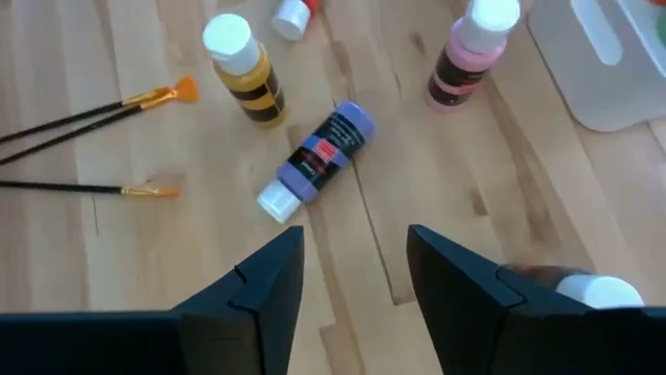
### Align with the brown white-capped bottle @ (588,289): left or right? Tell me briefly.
The brown white-capped bottle @ (588,289) lies to the gripper's right.

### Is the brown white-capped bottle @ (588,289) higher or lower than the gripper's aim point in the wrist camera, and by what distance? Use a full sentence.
Relative to where the jaws point in the wrist view, the brown white-capped bottle @ (588,289) is 0.041 m down.

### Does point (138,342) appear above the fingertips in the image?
No.

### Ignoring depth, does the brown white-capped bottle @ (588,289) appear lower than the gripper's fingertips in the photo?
Yes.

